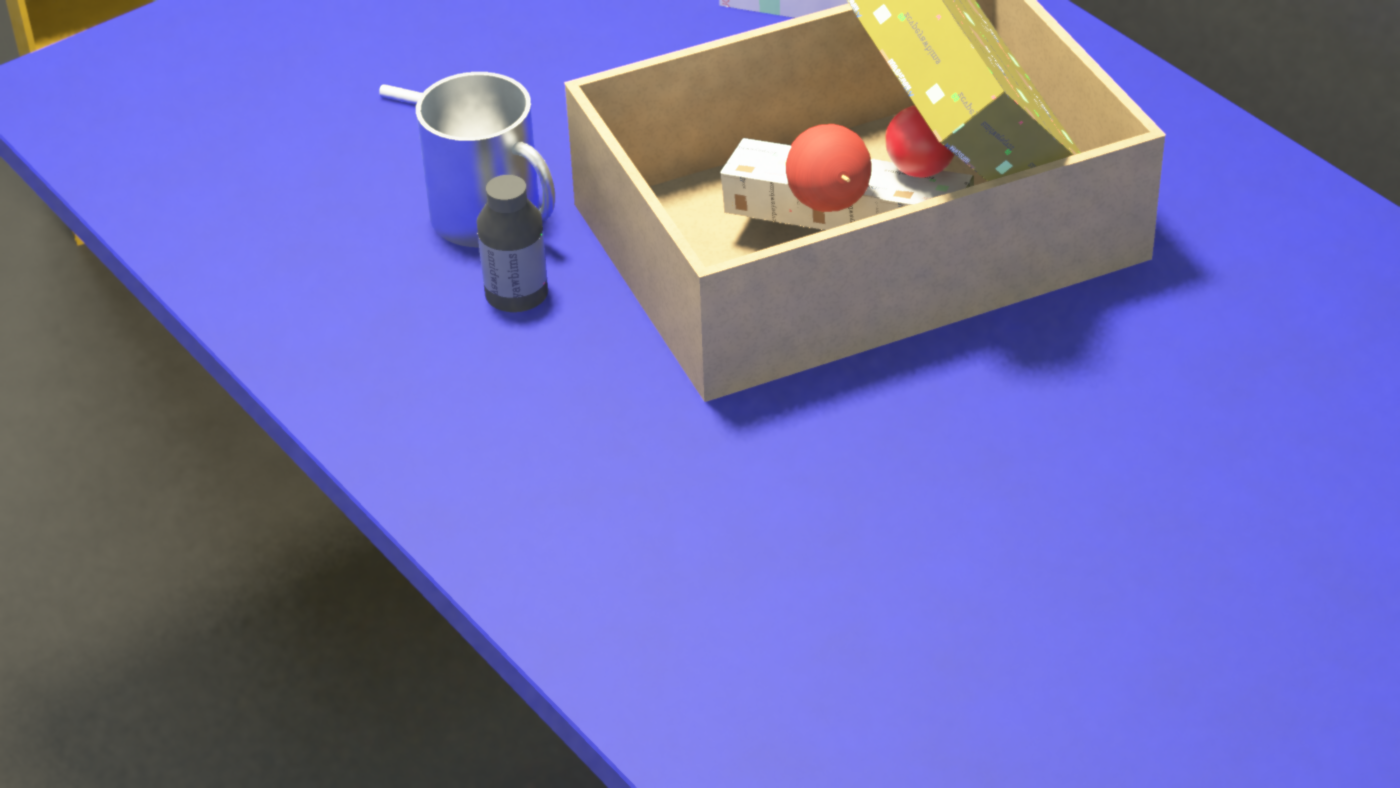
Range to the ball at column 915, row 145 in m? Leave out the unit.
1.96
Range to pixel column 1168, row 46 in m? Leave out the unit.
2.43
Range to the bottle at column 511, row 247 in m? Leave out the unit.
1.98
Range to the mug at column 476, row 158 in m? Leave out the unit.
2.02
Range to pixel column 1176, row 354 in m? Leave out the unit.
1.96
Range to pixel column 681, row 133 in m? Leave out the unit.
2.10
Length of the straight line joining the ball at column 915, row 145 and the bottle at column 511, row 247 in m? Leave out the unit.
0.31
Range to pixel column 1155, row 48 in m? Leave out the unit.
2.44
